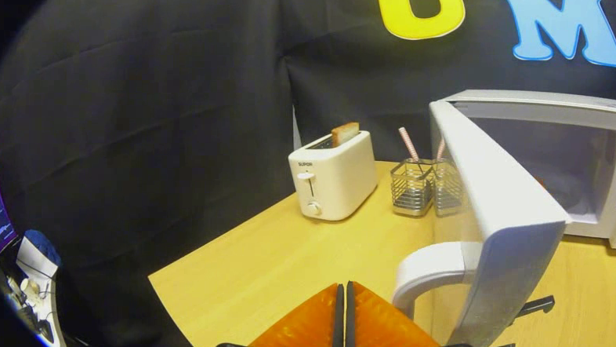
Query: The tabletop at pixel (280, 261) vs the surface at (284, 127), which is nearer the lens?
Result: tabletop at pixel (280, 261)
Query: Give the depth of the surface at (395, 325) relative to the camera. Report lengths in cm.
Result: 8.6
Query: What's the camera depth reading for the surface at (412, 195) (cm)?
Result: 45.8
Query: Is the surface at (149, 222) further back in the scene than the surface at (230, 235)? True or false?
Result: true
